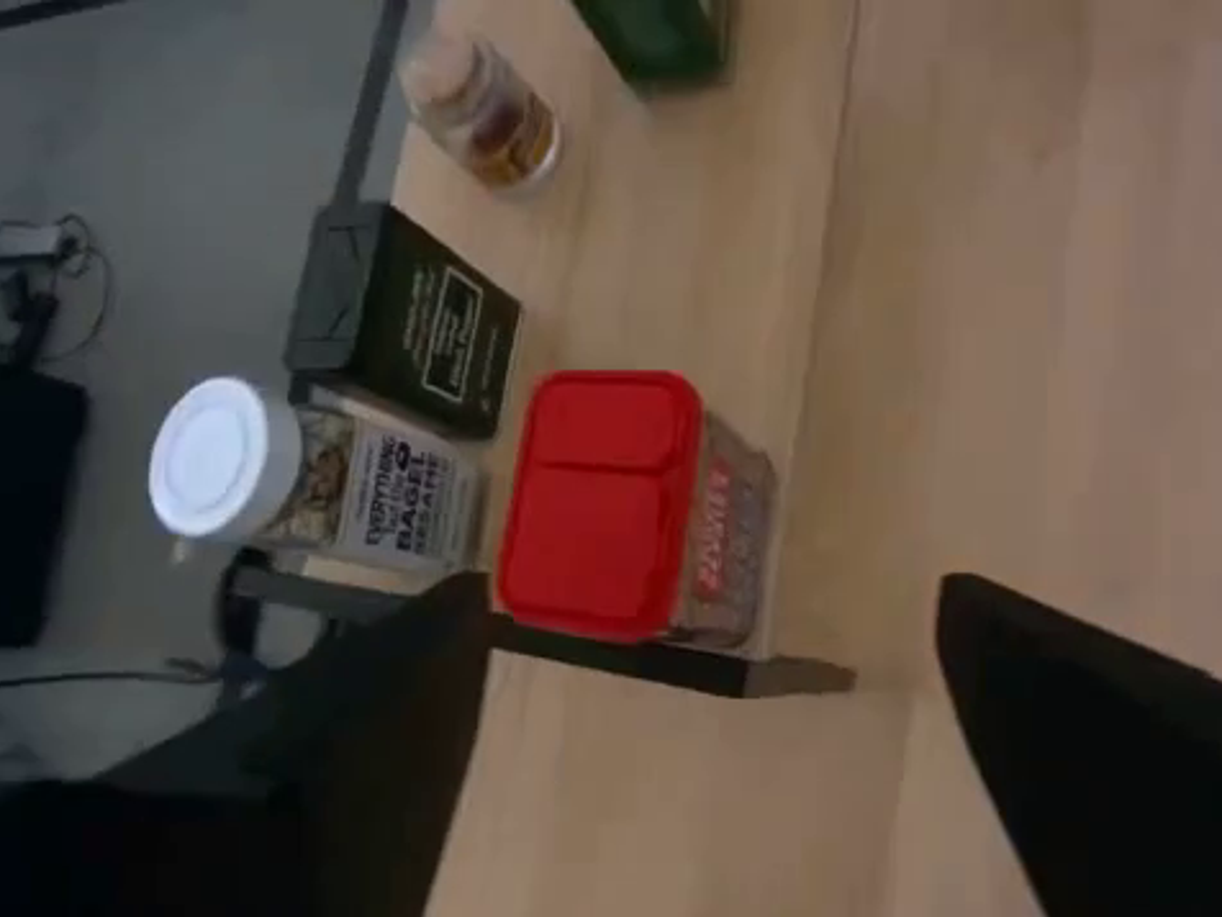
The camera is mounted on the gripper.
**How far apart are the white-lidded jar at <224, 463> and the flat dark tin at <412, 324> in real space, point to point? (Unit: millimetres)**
75 millimetres

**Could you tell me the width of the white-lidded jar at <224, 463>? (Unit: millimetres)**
41 millimetres

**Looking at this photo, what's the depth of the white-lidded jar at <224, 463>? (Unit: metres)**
0.216 metres

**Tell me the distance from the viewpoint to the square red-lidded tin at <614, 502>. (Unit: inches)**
7.8 inches

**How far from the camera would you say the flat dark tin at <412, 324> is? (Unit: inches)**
10.4 inches

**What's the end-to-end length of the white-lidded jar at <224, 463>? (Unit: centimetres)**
10.7 centimetres

